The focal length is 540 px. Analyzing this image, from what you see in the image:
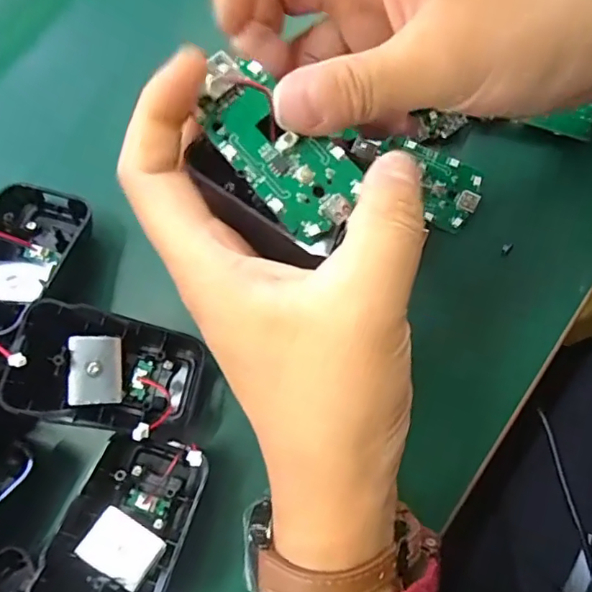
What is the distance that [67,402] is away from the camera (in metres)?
0.22

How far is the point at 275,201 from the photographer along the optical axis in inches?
6.78

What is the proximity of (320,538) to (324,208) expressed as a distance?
10.0 cm

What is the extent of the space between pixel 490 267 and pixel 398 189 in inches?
6.03

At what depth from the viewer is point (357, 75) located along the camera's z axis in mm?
165

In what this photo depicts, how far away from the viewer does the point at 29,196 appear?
24.8cm

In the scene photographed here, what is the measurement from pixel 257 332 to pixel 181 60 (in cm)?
8.1

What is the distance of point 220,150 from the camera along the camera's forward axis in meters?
0.17

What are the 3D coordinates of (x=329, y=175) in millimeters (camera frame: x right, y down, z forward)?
(11, -39, 177)

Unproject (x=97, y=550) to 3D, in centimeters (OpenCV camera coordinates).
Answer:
(-8.2, 10.6, 22.9)

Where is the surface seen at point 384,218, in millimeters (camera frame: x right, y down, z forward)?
(24, -21, 146)

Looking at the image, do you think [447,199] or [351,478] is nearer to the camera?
[351,478]

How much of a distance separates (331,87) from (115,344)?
0.14 m

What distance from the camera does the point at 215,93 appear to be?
0.563ft

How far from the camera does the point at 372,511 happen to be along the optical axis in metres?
0.15

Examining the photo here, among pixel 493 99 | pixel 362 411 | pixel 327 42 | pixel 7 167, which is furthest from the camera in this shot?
pixel 7 167

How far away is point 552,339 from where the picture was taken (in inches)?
11.09

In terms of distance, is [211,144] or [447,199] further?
[447,199]

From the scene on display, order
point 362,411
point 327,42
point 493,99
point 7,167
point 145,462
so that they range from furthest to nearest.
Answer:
point 7,167 → point 145,462 → point 327,42 → point 493,99 → point 362,411

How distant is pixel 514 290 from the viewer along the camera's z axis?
0.28 meters

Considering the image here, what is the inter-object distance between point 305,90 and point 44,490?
0.19 metres

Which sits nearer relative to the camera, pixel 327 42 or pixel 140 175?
pixel 140 175

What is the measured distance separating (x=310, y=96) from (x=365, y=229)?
0.05 metres
